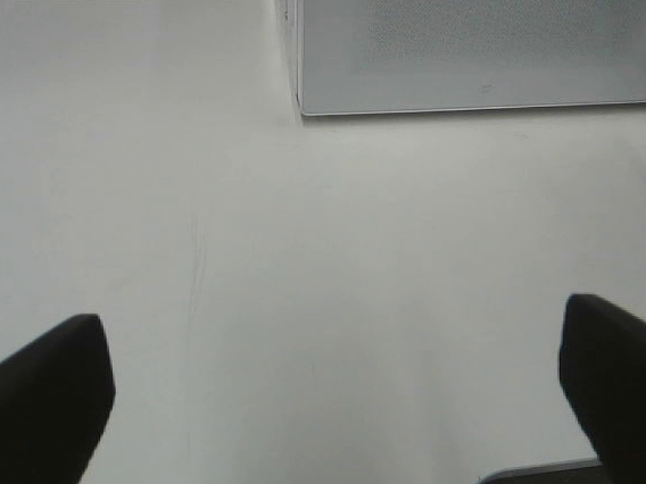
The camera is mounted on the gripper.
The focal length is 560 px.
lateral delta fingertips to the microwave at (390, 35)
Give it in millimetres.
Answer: Something like 48 millimetres to the right.
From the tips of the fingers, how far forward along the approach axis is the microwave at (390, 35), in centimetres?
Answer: It's 38.0 centimetres.
